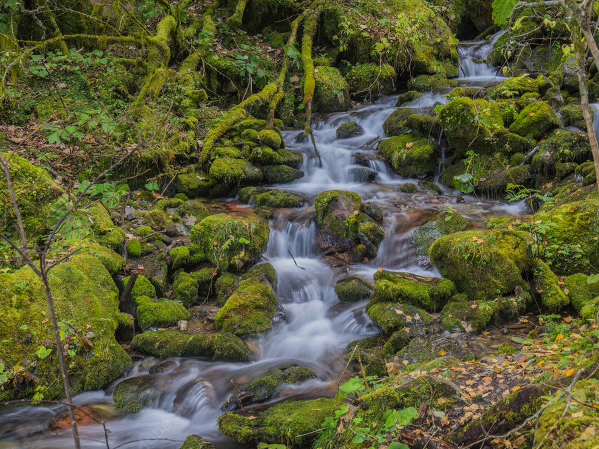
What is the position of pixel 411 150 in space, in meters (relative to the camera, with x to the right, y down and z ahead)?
(2.94, -1.92, 10.41)

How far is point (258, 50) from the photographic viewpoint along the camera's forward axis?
13282 millimetres

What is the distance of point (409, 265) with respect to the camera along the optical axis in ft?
23.0

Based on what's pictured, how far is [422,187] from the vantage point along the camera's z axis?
393 inches

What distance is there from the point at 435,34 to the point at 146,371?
1610cm

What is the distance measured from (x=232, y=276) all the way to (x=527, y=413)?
5.00 m

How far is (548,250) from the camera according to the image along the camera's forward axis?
5.50m

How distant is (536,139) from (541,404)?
8.70m

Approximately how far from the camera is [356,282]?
6.38 metres

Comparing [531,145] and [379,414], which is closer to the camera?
[379,414]

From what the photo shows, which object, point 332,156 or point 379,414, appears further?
point 332,156

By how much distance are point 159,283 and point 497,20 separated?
5528 millimetres

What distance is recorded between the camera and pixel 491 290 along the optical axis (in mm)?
5181

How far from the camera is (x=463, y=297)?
17.1 feet

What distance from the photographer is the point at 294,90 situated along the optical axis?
13.8 m

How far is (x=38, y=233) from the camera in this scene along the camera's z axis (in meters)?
5.83

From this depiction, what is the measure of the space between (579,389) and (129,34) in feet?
46.3

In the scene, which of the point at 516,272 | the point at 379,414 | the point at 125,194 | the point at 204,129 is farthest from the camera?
the point at 204,129

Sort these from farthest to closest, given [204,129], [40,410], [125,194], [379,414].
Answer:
[204,129], [125,194], [40,410], [379,414]

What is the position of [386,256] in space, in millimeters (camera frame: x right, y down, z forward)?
(1599, 581, 7304)

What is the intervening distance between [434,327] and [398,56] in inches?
471

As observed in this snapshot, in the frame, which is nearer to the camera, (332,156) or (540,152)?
(540,152)

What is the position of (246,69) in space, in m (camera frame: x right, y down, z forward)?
(-1.49, -4.43, 11.48)
